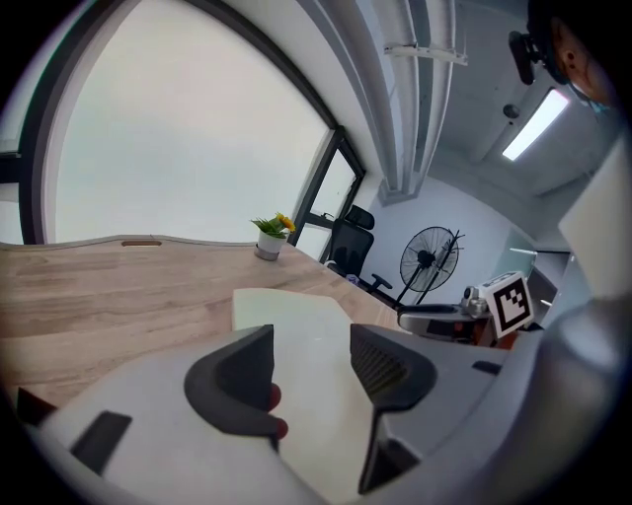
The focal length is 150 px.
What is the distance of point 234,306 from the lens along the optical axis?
21.4 cm

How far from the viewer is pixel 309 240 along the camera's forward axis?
5.811 feet

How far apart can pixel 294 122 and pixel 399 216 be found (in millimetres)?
2473

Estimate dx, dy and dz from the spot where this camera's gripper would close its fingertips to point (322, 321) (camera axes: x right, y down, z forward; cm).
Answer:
(0.7, 8.3, 16.5)

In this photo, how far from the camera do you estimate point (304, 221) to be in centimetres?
139.0

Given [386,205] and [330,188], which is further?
[386,205]

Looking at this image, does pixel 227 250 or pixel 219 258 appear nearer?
pixel 219 258

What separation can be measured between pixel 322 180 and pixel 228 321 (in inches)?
53.17

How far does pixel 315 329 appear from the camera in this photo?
0.243m

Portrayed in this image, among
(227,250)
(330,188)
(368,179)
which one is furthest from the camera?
(368,179)

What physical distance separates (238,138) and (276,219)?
57.7 centimetres

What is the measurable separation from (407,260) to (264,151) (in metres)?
1.728

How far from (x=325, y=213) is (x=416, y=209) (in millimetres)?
1918

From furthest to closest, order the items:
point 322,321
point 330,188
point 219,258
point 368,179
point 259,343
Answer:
point 368,179
point 330,188
point 219,258
point 322,321
point 259,343

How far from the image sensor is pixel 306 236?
1.674 metres

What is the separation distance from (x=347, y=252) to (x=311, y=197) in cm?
63.2

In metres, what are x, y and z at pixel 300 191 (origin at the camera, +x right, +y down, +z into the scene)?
(-0.126, -0.542, 1.294)

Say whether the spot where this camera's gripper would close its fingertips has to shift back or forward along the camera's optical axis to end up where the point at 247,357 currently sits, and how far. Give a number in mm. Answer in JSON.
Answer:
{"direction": "back", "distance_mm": 48}

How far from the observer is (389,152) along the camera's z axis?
1515 millimetres

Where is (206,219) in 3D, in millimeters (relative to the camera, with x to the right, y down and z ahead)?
(-628, -188, 752)

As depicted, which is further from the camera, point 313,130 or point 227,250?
point 313,130

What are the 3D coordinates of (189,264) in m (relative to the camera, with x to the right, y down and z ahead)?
(-0.333, 0.036, 0.327)

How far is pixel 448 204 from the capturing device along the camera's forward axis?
83.55 inches

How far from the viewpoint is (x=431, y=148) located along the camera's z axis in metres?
1.048

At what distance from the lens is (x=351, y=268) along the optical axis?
1.490 m

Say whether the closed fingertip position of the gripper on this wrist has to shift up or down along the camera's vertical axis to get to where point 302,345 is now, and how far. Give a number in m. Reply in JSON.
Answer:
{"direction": "down", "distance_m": 0.087}

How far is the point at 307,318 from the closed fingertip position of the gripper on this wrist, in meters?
0.173
